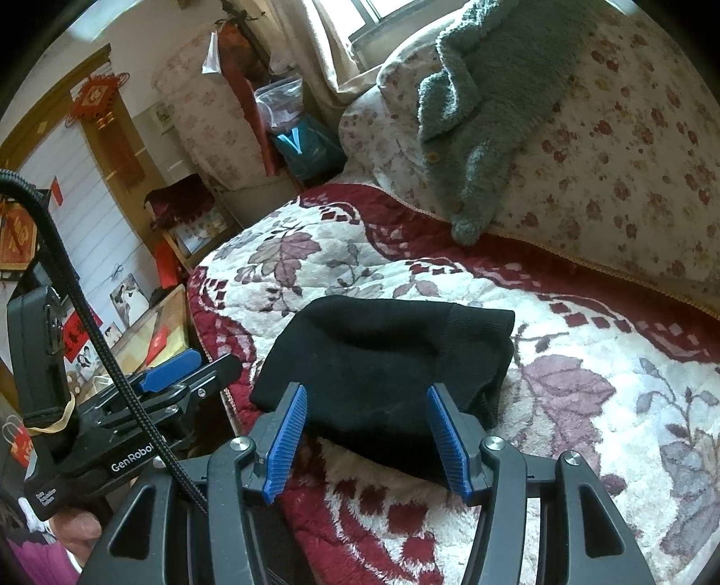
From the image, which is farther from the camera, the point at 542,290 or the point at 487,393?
the point at 542,290

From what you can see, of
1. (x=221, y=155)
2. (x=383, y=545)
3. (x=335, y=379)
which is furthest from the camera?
(x=221, y=155)

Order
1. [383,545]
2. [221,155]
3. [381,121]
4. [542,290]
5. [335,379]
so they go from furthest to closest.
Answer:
[221,155] → [381,121] → [542,290] → [335,379] → [383,545]

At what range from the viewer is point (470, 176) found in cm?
38.6

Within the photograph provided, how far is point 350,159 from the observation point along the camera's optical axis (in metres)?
0.803

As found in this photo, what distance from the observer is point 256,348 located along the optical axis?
449 millimetres

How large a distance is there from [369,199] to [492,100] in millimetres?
344

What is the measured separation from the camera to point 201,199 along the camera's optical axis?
3.737 ft

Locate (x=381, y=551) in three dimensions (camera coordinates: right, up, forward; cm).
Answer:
(1.4, -17.6, 15.5)

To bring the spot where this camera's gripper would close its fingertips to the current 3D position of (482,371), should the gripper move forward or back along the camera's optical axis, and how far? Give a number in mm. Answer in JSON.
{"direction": "forward", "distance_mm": 48}

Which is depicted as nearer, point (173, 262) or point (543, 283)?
point (543, 283)

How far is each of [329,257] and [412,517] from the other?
0.448 metres

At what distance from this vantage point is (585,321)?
0.236 meters

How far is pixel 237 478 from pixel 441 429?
0.071 meters

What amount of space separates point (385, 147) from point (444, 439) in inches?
27.84

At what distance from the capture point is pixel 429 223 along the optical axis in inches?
20.47

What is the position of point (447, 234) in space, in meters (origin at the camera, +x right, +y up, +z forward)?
(0.160, 0.160, 0.491)

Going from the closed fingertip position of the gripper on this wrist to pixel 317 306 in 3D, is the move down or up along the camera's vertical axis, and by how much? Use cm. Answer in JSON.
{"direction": "up", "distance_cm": 5.0}

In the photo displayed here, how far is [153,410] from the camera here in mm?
109

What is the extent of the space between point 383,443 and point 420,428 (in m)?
0.030

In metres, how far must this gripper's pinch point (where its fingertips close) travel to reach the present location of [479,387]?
0.082

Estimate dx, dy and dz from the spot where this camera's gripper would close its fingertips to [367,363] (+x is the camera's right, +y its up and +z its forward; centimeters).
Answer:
(0.3, -0.3, 11.4)

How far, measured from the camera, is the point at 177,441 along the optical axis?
0.324ft

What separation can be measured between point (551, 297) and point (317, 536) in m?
0.366

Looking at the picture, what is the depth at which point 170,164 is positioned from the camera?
1253 mm

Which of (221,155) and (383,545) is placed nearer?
(383,545)

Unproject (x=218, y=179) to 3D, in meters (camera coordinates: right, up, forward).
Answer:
(-0.816, 0.782, 1.261)
